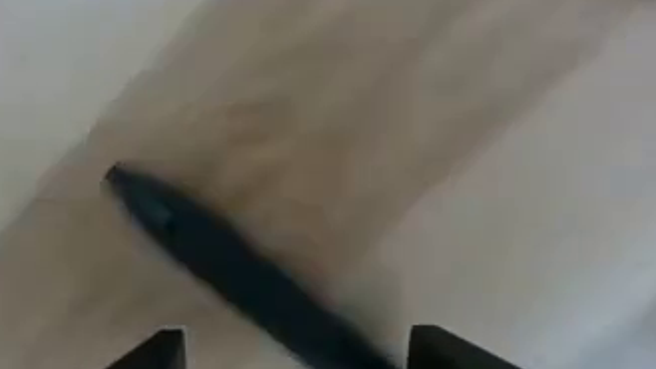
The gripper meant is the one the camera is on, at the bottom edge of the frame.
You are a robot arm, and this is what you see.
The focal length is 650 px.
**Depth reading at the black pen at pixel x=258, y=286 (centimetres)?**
10.3

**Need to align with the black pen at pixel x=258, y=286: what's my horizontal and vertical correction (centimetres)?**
left 0.6, up 1.4

